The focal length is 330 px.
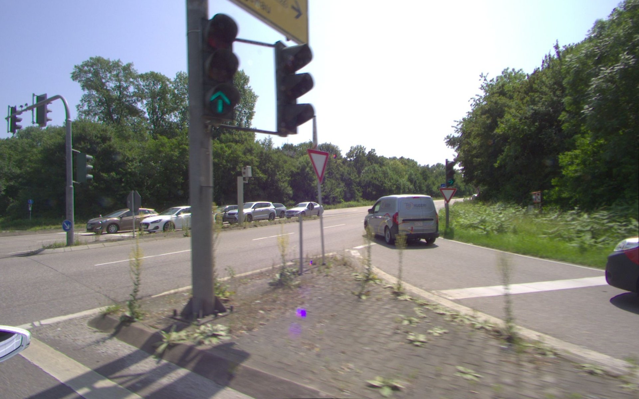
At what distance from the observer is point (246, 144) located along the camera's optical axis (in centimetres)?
4644

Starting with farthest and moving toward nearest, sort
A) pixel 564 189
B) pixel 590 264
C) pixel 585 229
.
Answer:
pixel 564 189 > pixel 585 229 > pixel 590 264

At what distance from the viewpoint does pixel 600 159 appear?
45.7 feet

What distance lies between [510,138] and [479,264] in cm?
2141

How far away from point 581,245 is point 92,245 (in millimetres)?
16062

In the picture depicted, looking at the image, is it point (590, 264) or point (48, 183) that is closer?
point (590, 264)

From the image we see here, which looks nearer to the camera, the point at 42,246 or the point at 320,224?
the point at 42,246

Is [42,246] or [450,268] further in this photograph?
[42,246]

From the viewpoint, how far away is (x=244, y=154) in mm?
44911

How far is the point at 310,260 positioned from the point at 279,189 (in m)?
40.9

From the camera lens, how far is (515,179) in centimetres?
2471

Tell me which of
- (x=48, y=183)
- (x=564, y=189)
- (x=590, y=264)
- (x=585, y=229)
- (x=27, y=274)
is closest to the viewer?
(x=27, y=274)

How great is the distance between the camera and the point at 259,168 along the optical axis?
1867 inches

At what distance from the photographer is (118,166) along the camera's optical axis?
37.8 meters

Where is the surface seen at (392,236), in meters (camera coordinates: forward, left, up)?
(11.89, -2.64, -1.07)

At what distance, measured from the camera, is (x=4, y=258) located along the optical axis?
1009 cm

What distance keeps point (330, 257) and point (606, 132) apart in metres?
12.1

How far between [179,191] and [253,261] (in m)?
34.0

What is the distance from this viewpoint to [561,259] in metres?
8.90

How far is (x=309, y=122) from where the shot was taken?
441 centimetres

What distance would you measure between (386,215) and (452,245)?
261 centimetres

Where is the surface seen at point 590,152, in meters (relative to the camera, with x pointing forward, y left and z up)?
(14.68, -12.14, 2.29)

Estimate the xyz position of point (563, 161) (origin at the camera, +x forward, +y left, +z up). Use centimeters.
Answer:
(1574, -1175, 205)
